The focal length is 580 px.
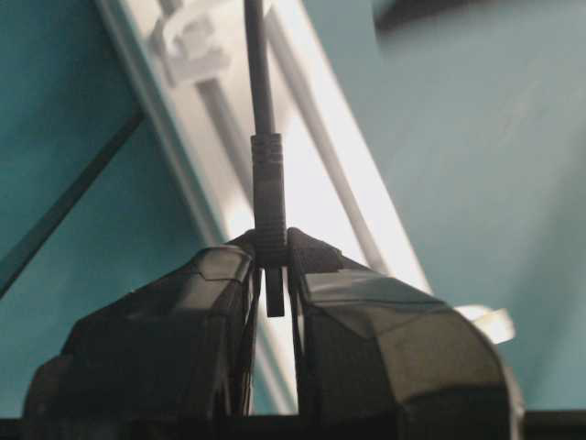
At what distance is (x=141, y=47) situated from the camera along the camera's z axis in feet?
0.57

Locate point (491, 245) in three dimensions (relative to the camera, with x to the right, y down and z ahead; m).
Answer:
(0.087, 0.012, 0.241)

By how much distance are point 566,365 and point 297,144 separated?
0.15m

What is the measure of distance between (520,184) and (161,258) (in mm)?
156

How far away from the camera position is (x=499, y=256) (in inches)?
9.52

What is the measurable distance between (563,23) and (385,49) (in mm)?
92

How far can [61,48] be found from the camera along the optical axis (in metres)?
0.19

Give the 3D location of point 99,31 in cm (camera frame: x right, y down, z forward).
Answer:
(-6.2, -6.3, 19.9)

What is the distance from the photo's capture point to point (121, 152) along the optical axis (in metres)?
0.19

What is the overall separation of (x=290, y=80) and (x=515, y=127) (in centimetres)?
12.0

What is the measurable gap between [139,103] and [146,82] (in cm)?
1.2

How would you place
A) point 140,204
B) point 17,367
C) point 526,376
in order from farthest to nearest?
point 526,376, point 140,204, point 17,367

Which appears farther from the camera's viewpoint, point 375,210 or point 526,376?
point 526,376

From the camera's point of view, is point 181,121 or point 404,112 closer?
point 181,121

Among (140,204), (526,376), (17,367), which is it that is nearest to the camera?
(17,367)

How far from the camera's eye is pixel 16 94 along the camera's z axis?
187 millimetres

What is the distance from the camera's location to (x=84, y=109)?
7.59 inches

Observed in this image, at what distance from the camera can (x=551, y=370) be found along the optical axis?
0.787 ft

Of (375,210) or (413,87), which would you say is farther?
(413,87)

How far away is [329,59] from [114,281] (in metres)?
0.12

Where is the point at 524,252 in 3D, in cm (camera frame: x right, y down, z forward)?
(10.3, 1.5, 24.7)

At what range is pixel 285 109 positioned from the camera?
0.18 metres

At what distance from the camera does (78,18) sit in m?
0.20
